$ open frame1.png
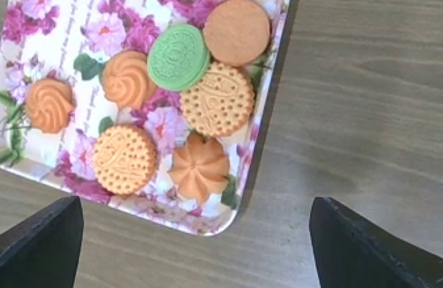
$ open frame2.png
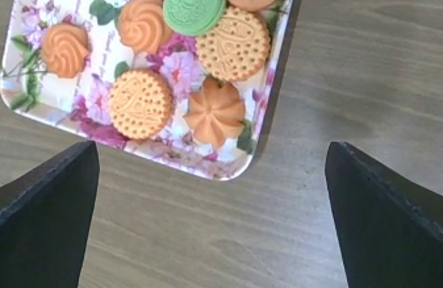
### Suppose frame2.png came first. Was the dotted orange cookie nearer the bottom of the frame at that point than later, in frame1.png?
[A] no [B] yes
A

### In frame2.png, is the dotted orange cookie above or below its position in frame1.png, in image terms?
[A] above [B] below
A

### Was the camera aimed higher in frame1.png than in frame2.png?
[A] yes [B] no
A

